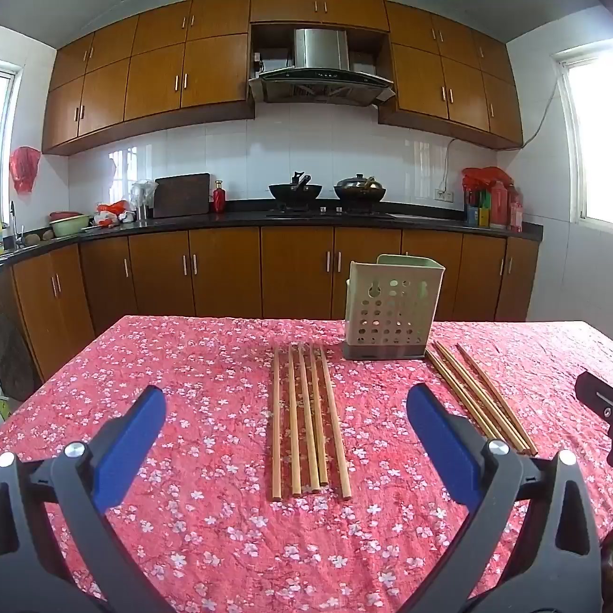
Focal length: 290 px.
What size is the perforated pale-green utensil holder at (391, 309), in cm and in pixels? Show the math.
Physical size ≈ 15.9 cm
Edges: (390, 360), (397, 254)
Apparent size = √((397 − 390)² + (360 − 254)²) = 106 px
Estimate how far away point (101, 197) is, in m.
1.866
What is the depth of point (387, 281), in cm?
36.6
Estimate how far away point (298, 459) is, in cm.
23.8
